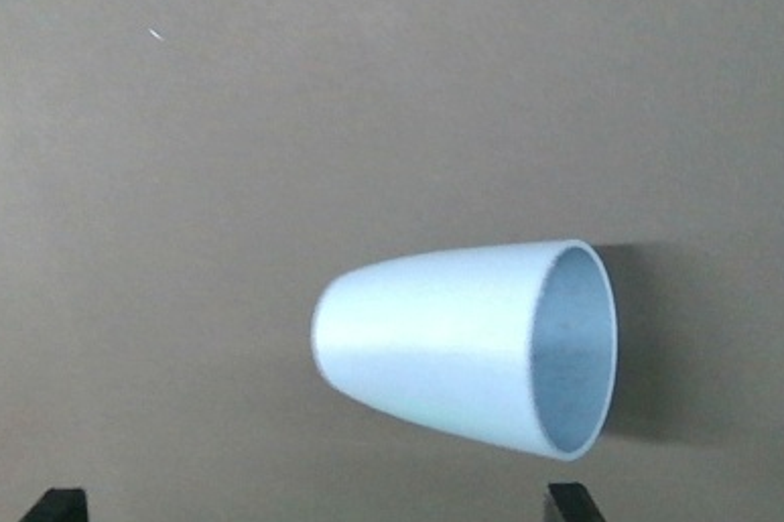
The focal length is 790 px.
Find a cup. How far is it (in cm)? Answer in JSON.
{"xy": [482, 344], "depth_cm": 26.1}
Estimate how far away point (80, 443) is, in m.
0.523
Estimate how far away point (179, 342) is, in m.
0.447
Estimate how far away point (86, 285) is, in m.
0.483
